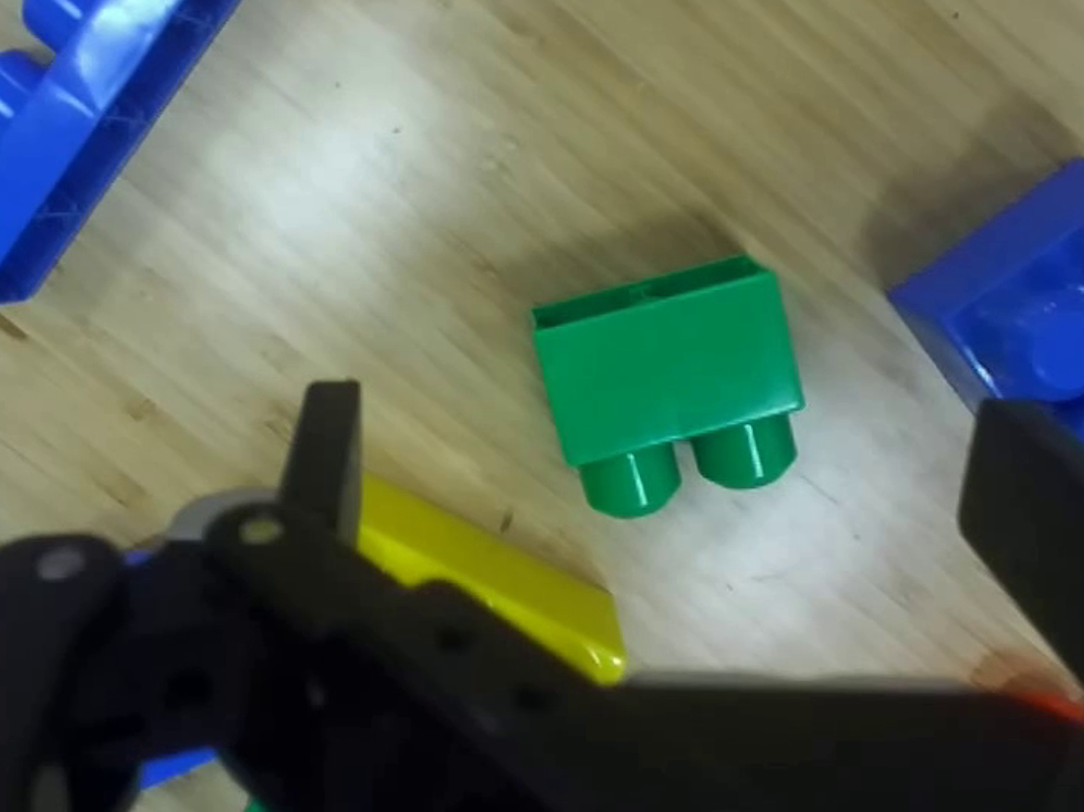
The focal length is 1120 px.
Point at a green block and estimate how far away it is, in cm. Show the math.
Position in the image: (663, 348)
Endpoints: (554, 419), (794, 359)
Span in pixels = √((794 − 554)² + (419 − 359)²) = 247 px
Real span ≈ 6.3 cm
Depth = focal length × real span / span in pixels = 1120 × 6.3 / 247 = 28.6 cm
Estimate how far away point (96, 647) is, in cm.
9.9
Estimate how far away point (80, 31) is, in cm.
28.0
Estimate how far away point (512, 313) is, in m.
0.32
